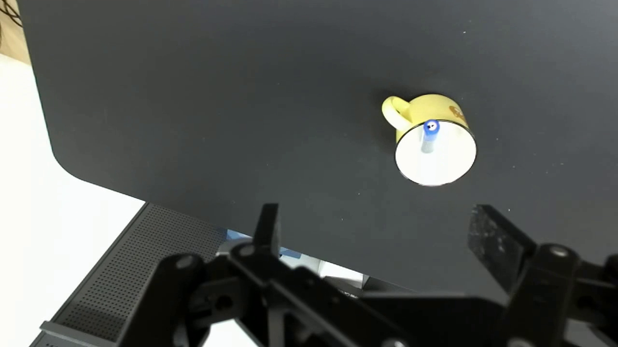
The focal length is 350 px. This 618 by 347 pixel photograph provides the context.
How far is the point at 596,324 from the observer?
0.114m

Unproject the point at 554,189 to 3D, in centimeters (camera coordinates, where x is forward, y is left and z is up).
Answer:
(52.5, -36.1, -2.1)

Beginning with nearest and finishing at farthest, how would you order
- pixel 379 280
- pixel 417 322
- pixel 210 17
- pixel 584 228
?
pixel 417 322, pixel 210 17, pixel 584 228, pixel 379 280

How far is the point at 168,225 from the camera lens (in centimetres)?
117.3

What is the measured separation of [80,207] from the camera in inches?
47.56

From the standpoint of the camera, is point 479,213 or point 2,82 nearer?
point 479,213

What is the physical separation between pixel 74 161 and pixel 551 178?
80.5 centimetres

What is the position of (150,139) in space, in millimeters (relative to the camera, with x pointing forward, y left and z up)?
(600, 272, 62)

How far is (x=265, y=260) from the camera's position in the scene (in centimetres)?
11.0

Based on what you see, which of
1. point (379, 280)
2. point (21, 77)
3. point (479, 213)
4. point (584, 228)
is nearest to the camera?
point (479, 213)

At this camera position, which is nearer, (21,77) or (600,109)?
(600,109)

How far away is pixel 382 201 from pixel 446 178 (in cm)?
17.1

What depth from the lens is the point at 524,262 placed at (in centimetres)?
12.0

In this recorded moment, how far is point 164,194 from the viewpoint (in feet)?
2.233

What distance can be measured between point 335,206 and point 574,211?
1.214 ft

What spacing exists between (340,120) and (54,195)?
115.6 centimetres

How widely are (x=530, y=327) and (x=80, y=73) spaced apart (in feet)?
2.102

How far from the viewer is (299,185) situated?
0.609 metres

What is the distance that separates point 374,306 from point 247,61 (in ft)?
1.474

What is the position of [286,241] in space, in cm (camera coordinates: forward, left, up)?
(70.6, 4.9, -13.3)

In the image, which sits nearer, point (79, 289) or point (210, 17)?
point (210, 17)

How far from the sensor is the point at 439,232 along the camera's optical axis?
618 mm

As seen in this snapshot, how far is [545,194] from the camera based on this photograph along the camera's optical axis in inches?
21.02
